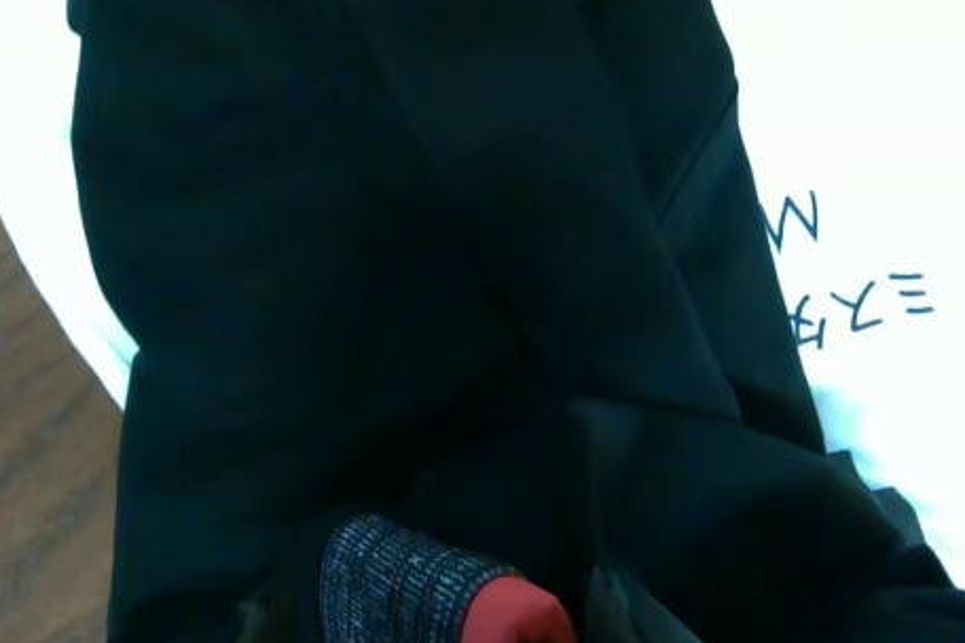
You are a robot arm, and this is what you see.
The white garment at x=934, y=94, when compared with the black fabric at x=434, y=269 in the photo, sits on the right.
In image terms, the vertical direction the white garment at x=934, y=94 must move to reach the black fabric at x=434, y=269 is down.
